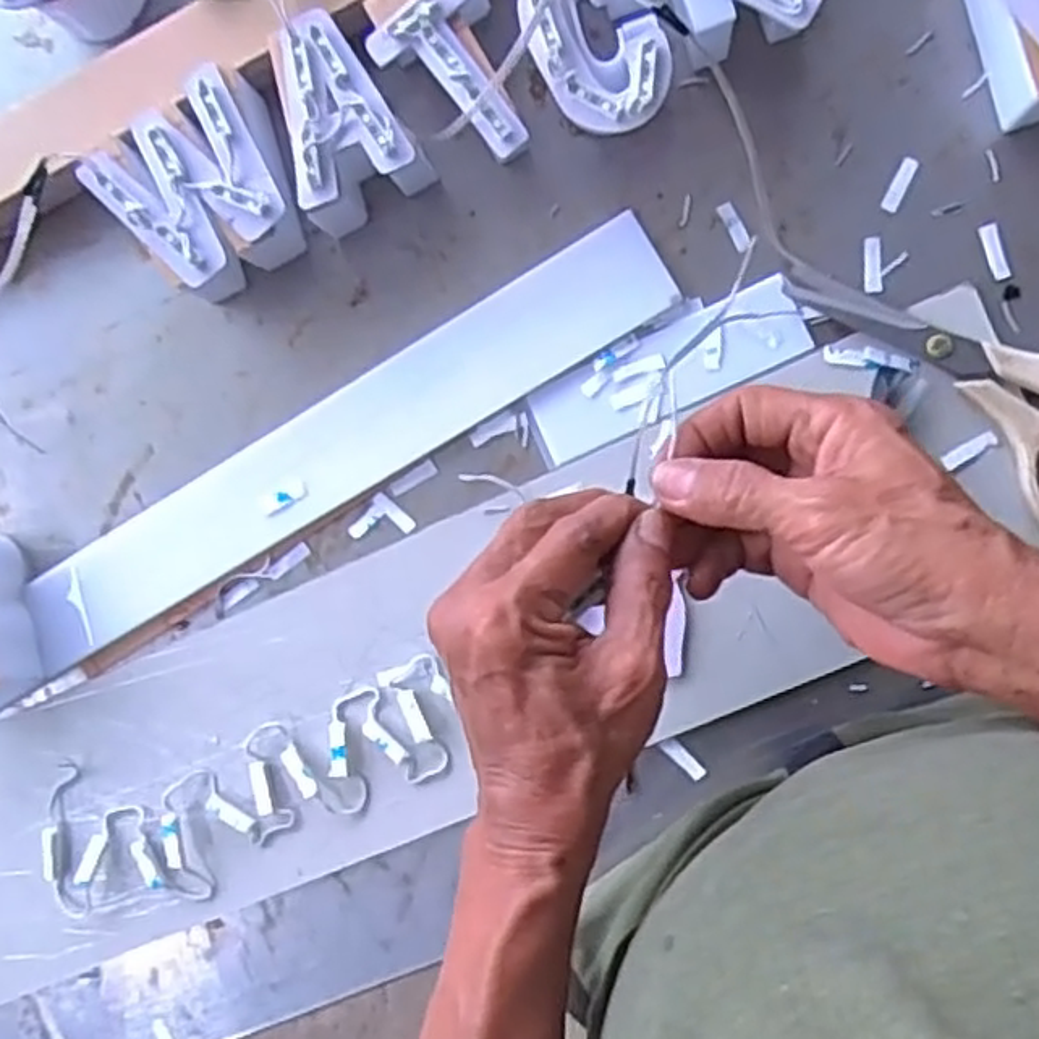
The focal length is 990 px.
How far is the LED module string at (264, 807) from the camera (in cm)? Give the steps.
Edges: (43, 863), (445, 740)
True size ≈ 21.2 cm
Apparent size = √((445 − 43)² + (863 − 740)²) = 420 px
Depth = focal length × true size ÷ apparent size = 990 × 21.2 ÷ 420 = 50.0 cm
